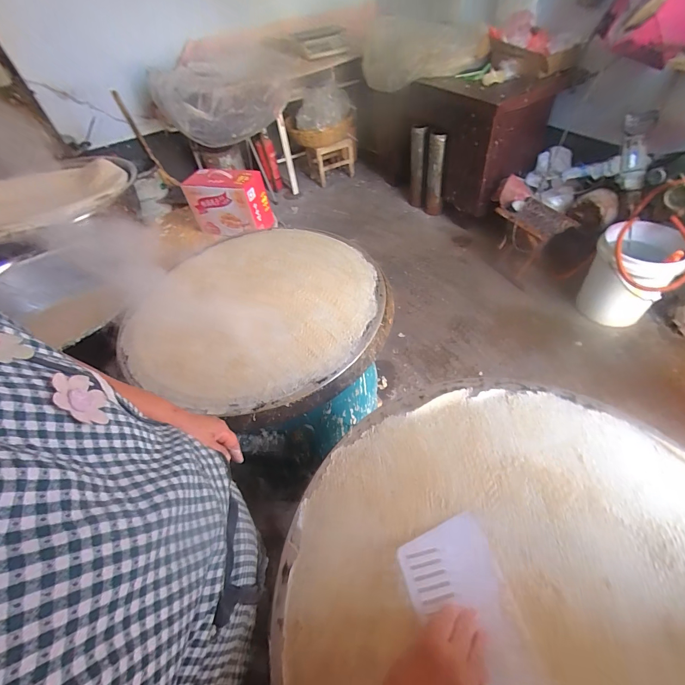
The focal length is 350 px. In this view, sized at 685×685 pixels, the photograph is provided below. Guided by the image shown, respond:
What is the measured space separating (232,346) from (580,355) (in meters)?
1.479

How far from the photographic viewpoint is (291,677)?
0.389 metres

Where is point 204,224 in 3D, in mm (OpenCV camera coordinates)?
(-555, -478, 1413)

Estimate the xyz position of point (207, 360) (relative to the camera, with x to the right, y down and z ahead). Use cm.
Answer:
(-28.7, 3.7, 74.5)

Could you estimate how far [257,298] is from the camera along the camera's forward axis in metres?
0.826

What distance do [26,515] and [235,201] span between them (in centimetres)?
131.6

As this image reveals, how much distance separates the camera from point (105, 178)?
151.1cm

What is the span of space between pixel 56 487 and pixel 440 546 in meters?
0.413

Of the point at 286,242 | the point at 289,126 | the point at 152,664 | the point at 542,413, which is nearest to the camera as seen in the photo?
the point at 152,664

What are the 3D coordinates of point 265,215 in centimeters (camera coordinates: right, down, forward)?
(-31.1, -51.8, 141.4)

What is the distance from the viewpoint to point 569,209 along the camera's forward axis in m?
1.666

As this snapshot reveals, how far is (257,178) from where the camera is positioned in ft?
4.274

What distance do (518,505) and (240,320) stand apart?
633 mm

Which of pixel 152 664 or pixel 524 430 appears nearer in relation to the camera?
pixel 152 664

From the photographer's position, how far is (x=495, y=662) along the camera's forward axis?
362 millimetres

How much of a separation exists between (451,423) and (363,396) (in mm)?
405

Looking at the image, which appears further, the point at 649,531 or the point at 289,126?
the point at 289,126

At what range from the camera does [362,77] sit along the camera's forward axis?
7.093 feet

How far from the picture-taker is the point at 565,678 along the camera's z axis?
352mm

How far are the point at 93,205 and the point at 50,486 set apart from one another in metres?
1.434

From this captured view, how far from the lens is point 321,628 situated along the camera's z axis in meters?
0.413

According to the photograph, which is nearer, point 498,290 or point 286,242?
point 286,242

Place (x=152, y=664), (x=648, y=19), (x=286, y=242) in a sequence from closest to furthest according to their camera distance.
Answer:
(x=152, y=664)
(x=286, y=242)
(x=648, y=19)
